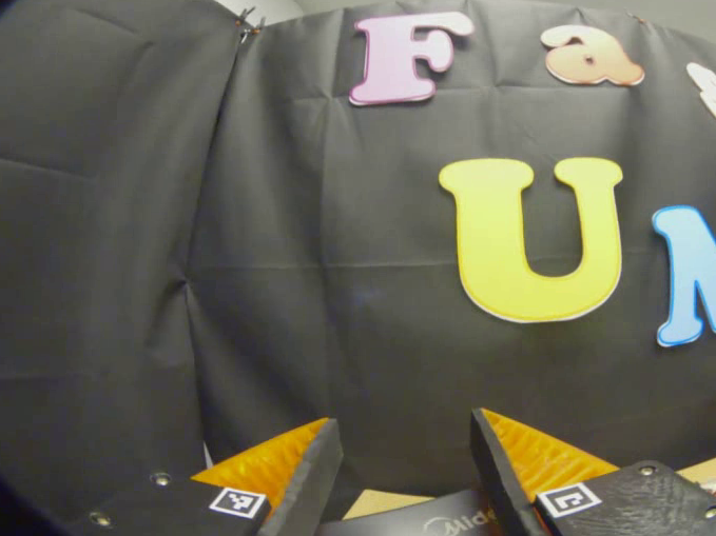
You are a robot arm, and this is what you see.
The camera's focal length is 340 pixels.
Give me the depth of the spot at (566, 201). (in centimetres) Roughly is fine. 52 centimetres.
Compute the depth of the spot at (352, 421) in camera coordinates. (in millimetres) 596 millimetres.
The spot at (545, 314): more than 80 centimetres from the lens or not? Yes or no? No.
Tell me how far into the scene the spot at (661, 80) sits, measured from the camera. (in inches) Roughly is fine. 17 inches.
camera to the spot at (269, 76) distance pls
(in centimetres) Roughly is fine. 77 centimetres.
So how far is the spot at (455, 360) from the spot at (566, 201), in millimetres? 388 millimetres.
